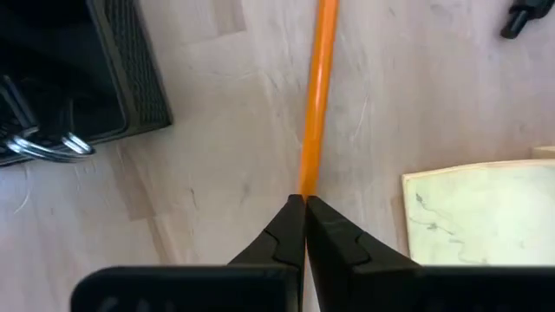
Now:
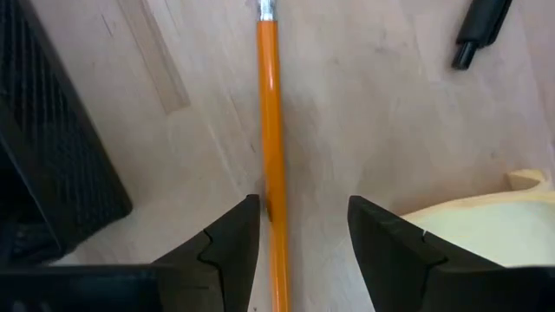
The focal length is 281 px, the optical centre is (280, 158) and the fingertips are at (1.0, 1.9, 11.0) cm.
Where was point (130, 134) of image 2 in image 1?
[183, 50]
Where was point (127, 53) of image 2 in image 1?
out of view
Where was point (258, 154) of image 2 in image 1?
[303, 93]
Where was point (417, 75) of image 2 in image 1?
[465, 38]
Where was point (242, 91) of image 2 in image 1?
[296, 24]
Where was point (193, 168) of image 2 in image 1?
[237, 93]
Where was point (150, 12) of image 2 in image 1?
out of view
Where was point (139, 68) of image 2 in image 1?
out of view
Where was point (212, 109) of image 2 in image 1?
[265, 37]
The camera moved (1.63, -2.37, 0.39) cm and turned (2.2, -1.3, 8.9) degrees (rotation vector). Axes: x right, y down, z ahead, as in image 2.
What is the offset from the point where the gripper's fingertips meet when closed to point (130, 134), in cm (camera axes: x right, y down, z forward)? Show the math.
In image 1: (183, 50)
Lens distortion: small
With the camera's turn undone = (183, 50) rotated by (-2.2, 1.3, -8.9) degrees = (177, 78)
Parallax in y = 78 - 134 = -56 px
Pixels from centre = 78 - 158 = -80 px
Depth = (focal length · move down - pixels from centre · move ahead) / parallax = (281 · (-2.37) - (-80) · 0.39) / (-56) = (-665.97 - (-31.2)) / (-56) = -634.77 / (-56) = 11.3 cm
Right of the camera = (x - centre x) · depth / focal length = (130 - 280) · 11.3 / 281 = -6.0 cm
Down from the camera = (y - centre y) · depth / focal length = (134 - 158) · 11.3 / 281 = -1.0 cm
Offset = (right, down, depth) - fingertips = (-6.0, -1.0, 11.3) - (1.0, 1.9, 11.0) = (-7.0, -2.9, 0.3) cm
If I closed now, would that point be between the fingertips? no
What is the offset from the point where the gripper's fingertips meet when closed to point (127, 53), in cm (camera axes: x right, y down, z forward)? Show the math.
In image 1: out of view, so can't triangulate
Depth ≈ 11.1 cm
Right of the camera = (x - centre x) · depth / focal length = (127 - 280) · 11.1 / 281 = -6.0 cm
Down from the camera = (y - centre y) · depth / focal length = (53 - 158) · 11.1 / 281 = -4.1 cm
Offset = (right, down, depth) - fingertips = (-6.0, -4.1, 11.1) - (1.0, 1.9, 11.0) = (-7.0, -6.0, 0.1) cm
If I closed now, would that point be between the fingertips? no
